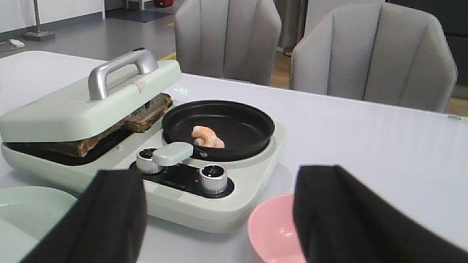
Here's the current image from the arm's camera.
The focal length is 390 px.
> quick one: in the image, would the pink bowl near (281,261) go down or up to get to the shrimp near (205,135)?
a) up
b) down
a
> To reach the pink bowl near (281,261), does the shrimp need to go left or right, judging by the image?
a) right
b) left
a
